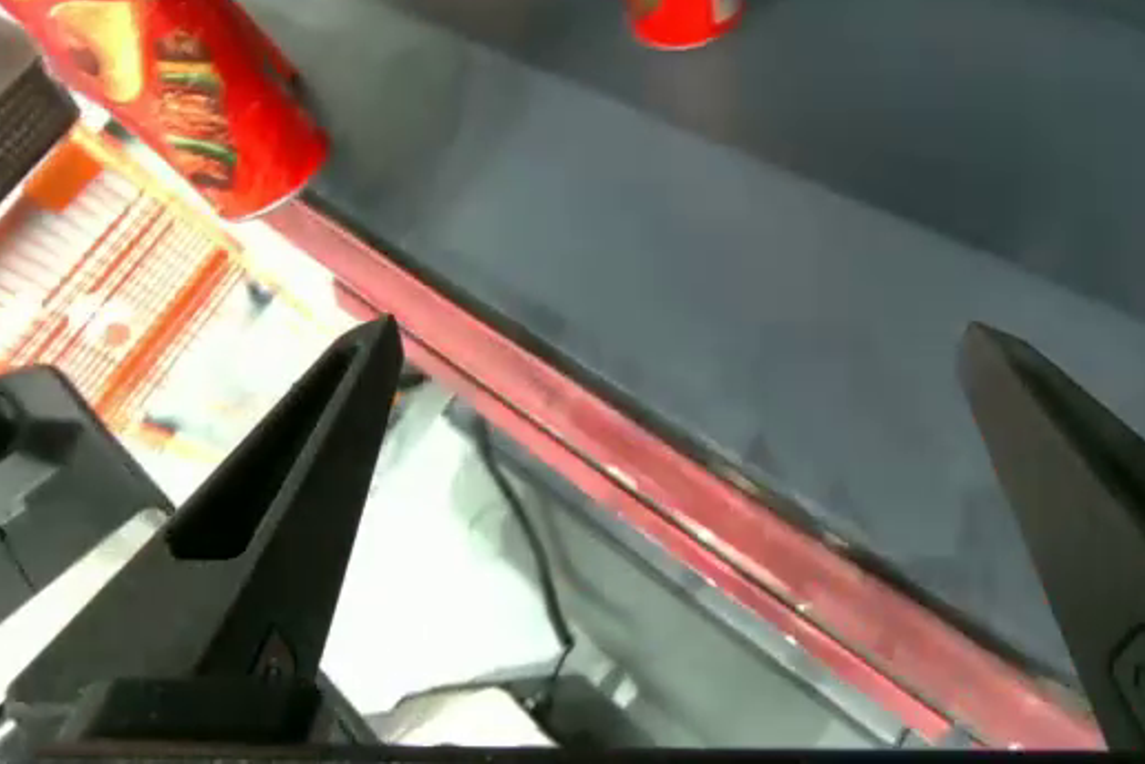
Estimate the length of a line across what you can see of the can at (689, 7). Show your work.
Real size ≈ 6.4 cm
Endpoints: (627, 7), (740, 7)
Size in pixels = 740 − 627 = 113 px
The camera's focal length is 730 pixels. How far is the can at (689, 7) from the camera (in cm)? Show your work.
Distance from the camera = focal length × real size / size in pixels = 730 × 6.4 / 113 = 41.3 cm
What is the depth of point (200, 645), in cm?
6.7
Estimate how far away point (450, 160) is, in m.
0.42
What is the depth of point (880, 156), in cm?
36.0
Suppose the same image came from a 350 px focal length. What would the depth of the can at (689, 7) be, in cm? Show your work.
Distance from the camera = focal length × real size / size in pixels = 350 × 6.4 / 113 = 19.8 cm
